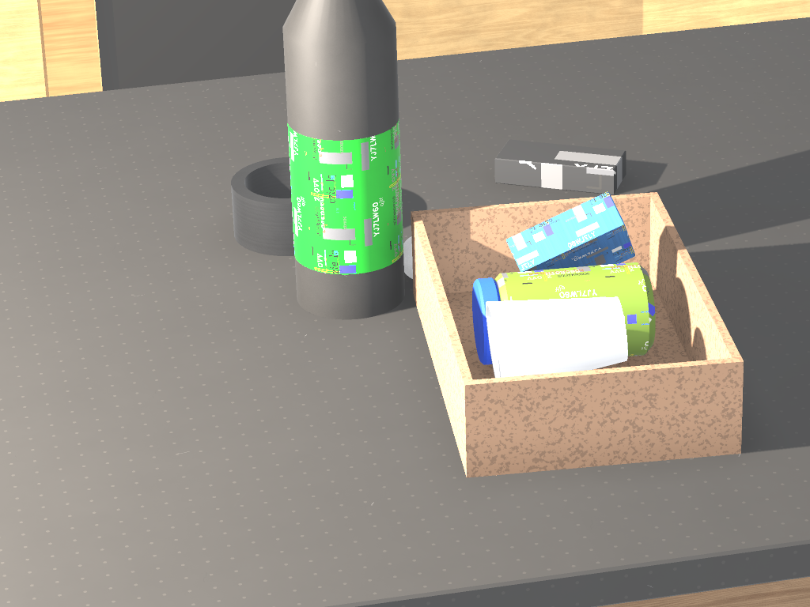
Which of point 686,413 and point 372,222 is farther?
point 372,222

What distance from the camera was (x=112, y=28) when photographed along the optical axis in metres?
3.755

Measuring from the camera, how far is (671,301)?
85.74 inches

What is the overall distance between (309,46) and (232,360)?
0.251 metres

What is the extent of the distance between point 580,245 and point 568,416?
19.0 cm

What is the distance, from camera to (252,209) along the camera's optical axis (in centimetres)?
231.4

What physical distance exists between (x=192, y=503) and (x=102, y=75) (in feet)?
7.054

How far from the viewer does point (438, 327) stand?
82.00 inches

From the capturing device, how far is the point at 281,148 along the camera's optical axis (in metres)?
2.530

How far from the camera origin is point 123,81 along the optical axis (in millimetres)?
3760

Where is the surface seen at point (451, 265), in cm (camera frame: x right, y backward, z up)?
(3.7, -223.3, 3.0)

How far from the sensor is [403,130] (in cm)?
255.8

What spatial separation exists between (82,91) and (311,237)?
1.983 m

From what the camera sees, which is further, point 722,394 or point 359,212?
point 359,212

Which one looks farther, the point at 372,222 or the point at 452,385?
the point at 372,222

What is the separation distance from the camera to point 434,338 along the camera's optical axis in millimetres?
2116

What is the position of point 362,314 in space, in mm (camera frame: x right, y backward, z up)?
(-34, -2212, -9)

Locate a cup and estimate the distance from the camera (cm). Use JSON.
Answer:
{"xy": [555, 335], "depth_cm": 202.3}
